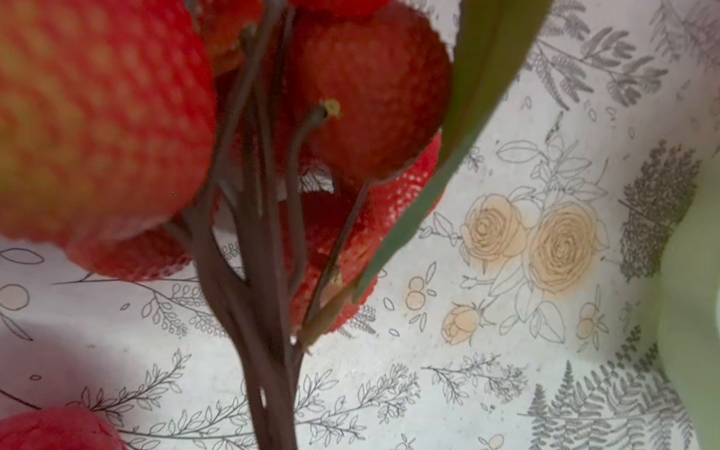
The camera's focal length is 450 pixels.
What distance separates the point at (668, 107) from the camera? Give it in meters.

0.210 m

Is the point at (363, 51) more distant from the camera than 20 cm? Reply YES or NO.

NO

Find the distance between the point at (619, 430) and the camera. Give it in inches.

9.8 in

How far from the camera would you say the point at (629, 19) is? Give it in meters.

0.191 m

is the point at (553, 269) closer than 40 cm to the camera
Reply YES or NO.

YES

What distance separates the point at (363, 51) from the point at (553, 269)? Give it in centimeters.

15.7 cm

